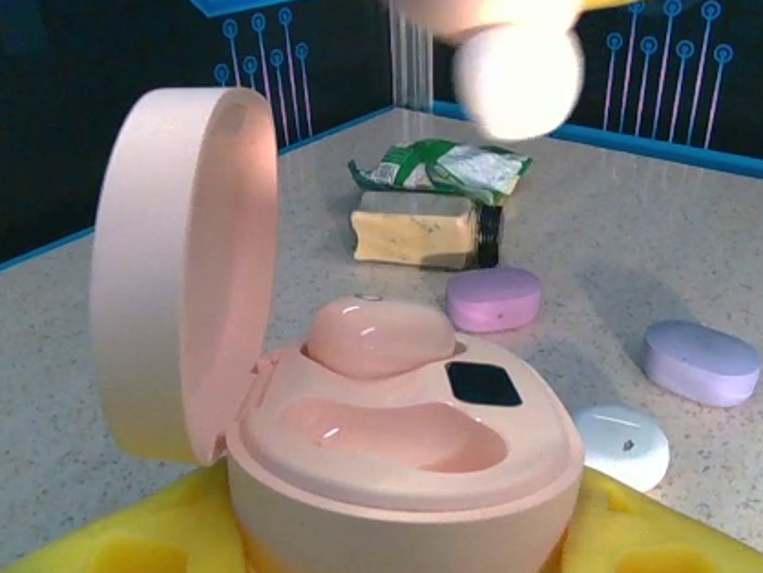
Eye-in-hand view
The left gripper takes the pink charging case at <488, 302> and the right gripper takes the seated earbud at <365, 338>, both held across their width. Which gripper is closed further, right arm or left arm?
right arm

Is it false that the pink charging case at <488, 302> is smaller than the seated earbud at <365, 338> in real life?
yes

